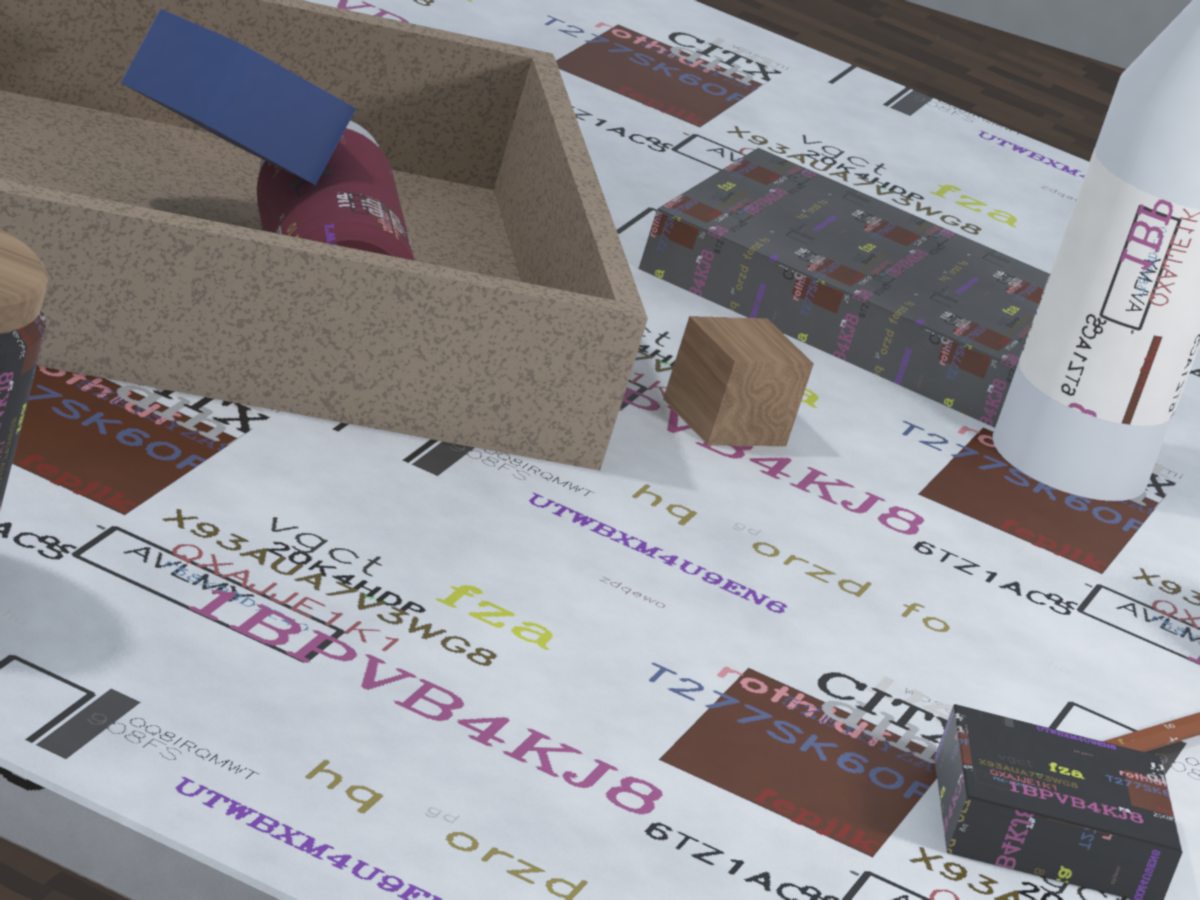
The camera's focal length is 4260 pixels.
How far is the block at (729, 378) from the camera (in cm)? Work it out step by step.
Actual size ≈ 5.9 cm
Endpoints: (675, 362), (800, 401)
Size in pixels = √((800 - 675)² + (401 - 362)²) = 131 px
Distance = focal length × actual size / size in pixels = 4260 × 5.9 / 131 = 191.9 cm
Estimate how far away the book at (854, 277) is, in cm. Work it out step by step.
Actual size ≈ 18.8 cm
Endpoints: (672, 199), (1022, 350)
Size in pixels = √((1022 - 672)² + (350 - 199)²) = 381 px
Distance = focal length × actual size / size in pixels = 4260 × 18.8 / 381 = 210.2 cm
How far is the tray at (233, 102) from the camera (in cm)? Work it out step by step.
Actual size ≈ 4.0 cm
Endpoints: (217, 135), (260, 54)
Size in pixels = √((260 - 217)² + (135 - 54)²) = 92 px
Distance = focal length × actual size / size in pixels = 4260 × 4.0 / 92 = 185.2 cm
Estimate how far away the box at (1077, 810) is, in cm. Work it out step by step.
Actual size ≈ 9.8 cm
Endpoints: (937, 775), (1178, 835)
Size in pixels = √((1178 - 937)² + (835 - 775)²) = 248 px
Distance = focal length × actual size / size in pixels = 4260 × 9.8 / 248 = 168.3 cm
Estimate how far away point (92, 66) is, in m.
2.040
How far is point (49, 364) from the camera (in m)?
1.791
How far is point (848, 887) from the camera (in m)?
1.589
